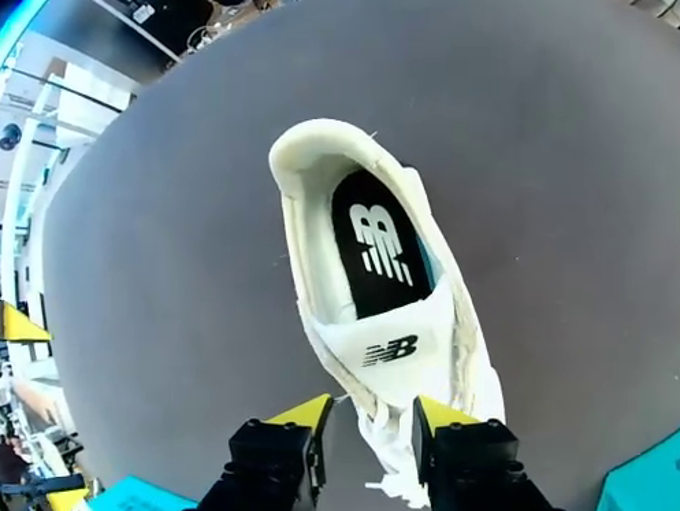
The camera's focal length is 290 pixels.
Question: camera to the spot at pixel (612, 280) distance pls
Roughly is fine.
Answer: 17 cm

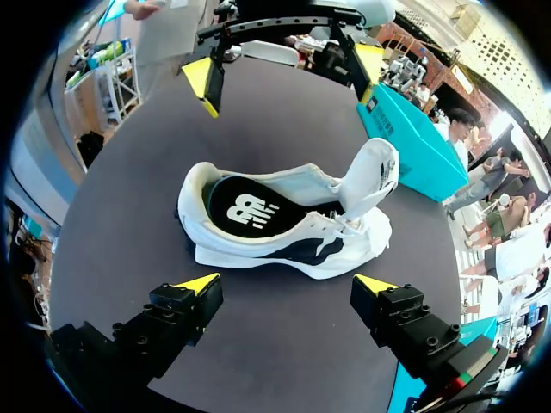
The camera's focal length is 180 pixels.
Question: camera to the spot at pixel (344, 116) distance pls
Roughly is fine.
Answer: 49 cm

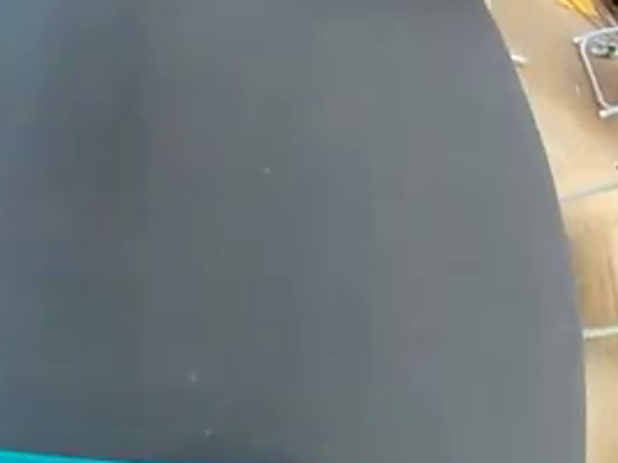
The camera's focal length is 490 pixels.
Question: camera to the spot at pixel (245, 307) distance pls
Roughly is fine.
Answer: 35 cm

